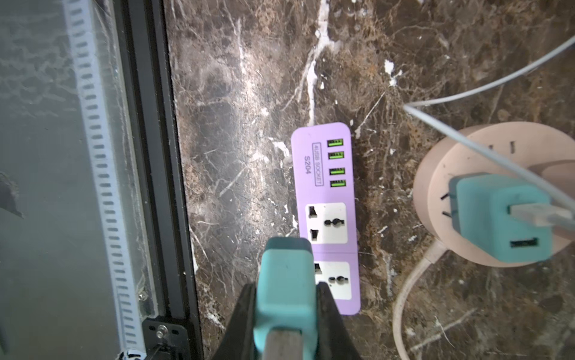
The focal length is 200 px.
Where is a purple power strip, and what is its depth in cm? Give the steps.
Position in the image: (314, 164)
Opposite edges: (299, 221), (355, 217)
Span in pixels = sqrt((355 - 299)^2 + (221 - 217)^2) = 56 px
True span ≈ 4.8 cm
Depth = focal length * true span / span in pixels = 200 * 4.8 / 56 = 17.1 cm
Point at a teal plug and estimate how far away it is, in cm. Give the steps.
Position in the image: (286, 304)
Opposite edges: (256, 298), (315, 299)
Span in pixels = sqrt((315 - 256)^2 + (299 - 298)^2) = 59 px
True span ≈ 2.3 cm
Depth = focal length * true span / span in pixels = 200 * 2.3 / 59 = 7.8 cm
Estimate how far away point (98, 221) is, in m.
0.263
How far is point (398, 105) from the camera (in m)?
0.176
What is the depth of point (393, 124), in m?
0.179
